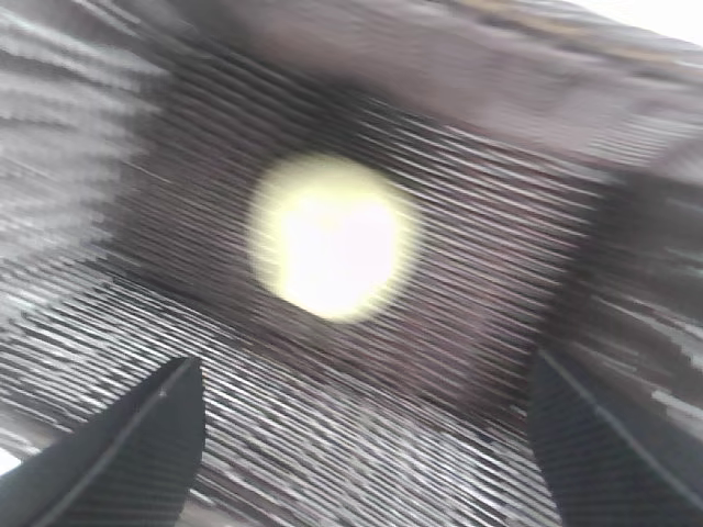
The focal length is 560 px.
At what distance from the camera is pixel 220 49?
0.728ft

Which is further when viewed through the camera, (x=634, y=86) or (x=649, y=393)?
(x=649, y=393)

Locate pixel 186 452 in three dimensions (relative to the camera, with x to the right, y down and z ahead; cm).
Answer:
(-3.3, 3.9, 11.1)

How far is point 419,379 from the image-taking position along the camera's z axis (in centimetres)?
23.3

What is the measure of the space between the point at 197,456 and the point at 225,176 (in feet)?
0.51

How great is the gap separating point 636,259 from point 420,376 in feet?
0.31

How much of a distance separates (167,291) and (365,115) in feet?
0.39

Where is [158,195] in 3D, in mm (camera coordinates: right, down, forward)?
(-82, -23, 237)

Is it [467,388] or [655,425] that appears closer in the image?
[655,425]

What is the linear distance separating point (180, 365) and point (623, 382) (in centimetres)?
16.6

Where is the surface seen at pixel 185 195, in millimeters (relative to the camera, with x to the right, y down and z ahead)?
(-73, -24, 242)

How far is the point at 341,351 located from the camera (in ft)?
0.80

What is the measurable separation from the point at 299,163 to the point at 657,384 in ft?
0.54

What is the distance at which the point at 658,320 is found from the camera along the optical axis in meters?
0.20

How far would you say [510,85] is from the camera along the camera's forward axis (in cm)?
17.8

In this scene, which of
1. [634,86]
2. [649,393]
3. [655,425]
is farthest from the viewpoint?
[649,393]

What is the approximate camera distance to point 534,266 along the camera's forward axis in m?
0.22

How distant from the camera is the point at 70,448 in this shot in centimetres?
8.4

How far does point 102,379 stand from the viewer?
0.708ft

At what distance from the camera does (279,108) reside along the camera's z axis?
0.25 m

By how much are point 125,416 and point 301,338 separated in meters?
0.16

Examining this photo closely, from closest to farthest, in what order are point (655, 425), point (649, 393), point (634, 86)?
1. point (655, 425)
2. point (634, 86)
3. point (649, 393)

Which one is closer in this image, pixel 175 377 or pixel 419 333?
pixel 175 377
